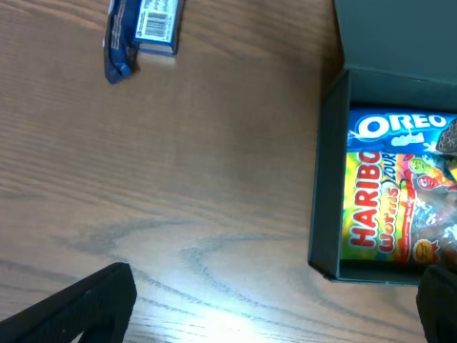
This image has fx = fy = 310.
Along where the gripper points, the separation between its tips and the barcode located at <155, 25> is 27.2 cm.
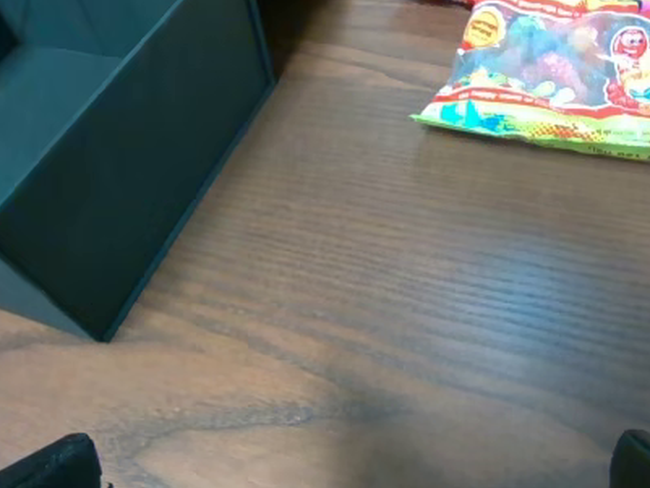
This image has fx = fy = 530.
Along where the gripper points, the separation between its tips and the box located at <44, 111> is 24.7 cm.
